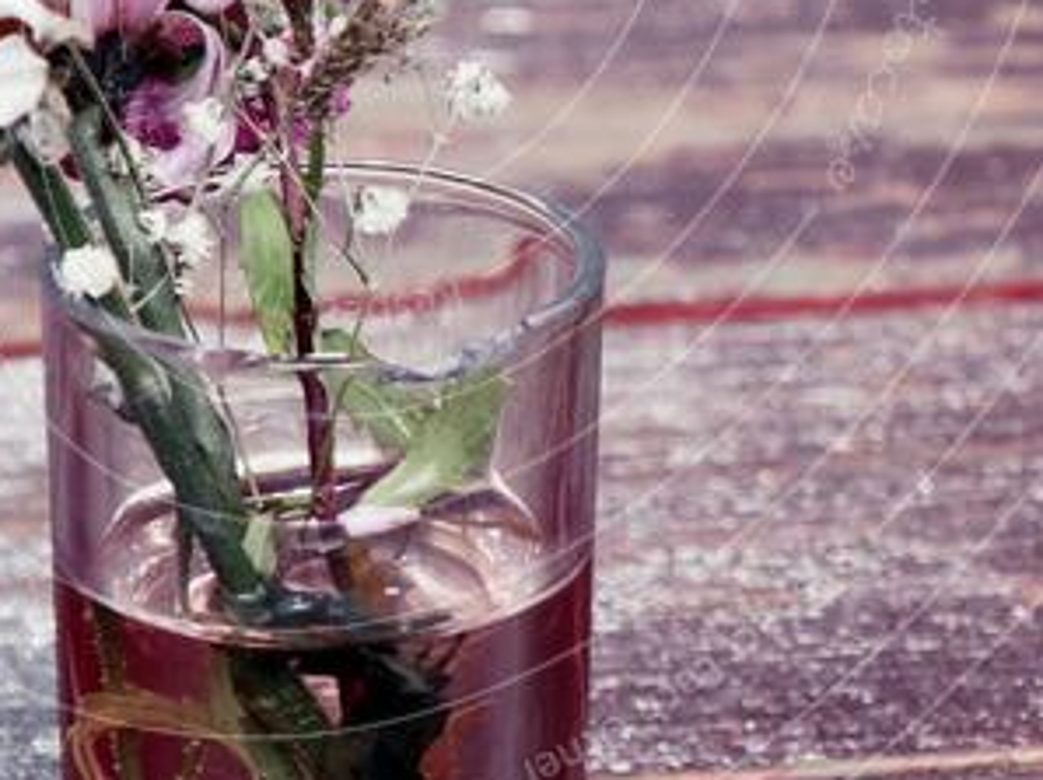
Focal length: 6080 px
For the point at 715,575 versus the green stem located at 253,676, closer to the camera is the green stem located at 253,676.
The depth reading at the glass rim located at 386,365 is 71.5 centimeters.
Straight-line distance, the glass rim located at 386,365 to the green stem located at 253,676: 4.0 centimeters.
